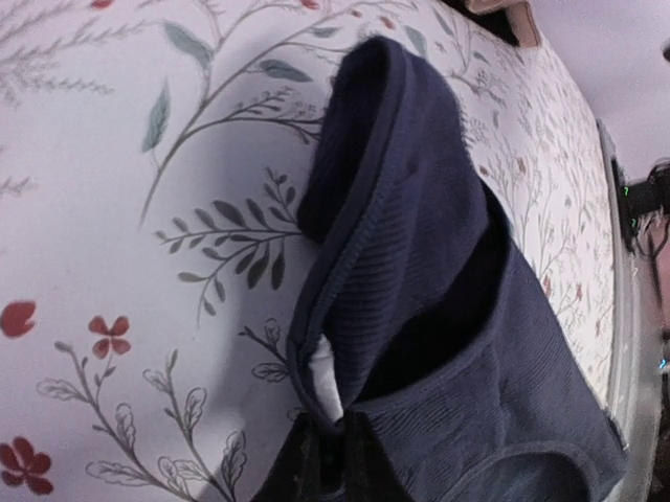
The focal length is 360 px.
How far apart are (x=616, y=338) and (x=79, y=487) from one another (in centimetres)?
46.2

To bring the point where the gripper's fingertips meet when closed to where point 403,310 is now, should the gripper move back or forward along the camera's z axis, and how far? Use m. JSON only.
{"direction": "forward", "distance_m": 0.020}

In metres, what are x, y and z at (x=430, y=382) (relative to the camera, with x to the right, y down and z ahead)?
(0.033, 0.045, 0.109)

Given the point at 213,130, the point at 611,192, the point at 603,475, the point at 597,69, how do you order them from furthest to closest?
the point at 597,69
the point at 611,192
the point at 603,475
the point at 213,130

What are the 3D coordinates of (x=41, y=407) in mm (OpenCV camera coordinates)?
(-73, 41, 63)

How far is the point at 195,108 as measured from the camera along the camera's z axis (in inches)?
4.14

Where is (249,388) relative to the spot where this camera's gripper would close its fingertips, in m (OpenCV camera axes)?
(-0.024, -0.011, 0.002)

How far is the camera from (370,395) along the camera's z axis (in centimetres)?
10.7

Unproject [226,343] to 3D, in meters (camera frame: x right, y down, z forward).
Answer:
(-0.030, 0.027, 0.095)

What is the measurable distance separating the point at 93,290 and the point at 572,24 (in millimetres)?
735

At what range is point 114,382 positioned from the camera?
76 millimetres

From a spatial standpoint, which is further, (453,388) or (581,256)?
(581,256)

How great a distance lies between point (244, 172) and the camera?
0.110 metres

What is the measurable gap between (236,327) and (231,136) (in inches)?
2.40

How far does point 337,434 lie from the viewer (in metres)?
0.084

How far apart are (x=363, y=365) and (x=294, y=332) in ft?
0.071

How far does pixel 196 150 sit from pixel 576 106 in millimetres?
563

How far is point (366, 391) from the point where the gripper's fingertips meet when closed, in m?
0.018

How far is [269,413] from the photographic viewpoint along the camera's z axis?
0.097 meters

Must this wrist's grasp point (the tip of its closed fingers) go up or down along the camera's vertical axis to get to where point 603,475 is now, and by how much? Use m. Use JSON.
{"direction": "down", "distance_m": 0.091}

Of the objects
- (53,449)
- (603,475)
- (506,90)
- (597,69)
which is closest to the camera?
(53,449)

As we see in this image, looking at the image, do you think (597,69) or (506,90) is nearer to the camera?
(506,90)

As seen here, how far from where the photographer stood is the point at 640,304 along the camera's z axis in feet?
1.408

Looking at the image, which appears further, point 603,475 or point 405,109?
point 603,475

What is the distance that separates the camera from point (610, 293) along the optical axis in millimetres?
321

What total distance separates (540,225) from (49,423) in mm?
281

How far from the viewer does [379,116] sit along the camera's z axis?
0.285ft
